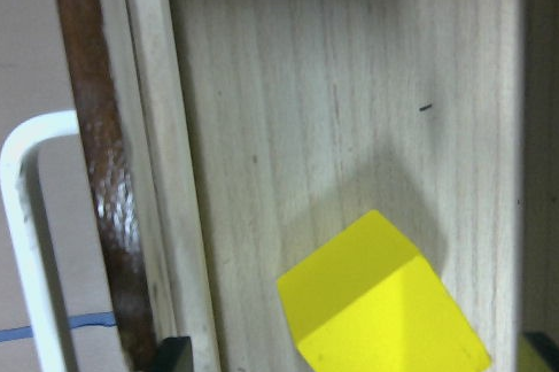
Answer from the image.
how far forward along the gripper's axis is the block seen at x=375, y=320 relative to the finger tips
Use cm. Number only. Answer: 0.8
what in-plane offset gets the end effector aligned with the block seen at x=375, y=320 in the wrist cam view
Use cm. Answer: 0.9 right, 0.5 up
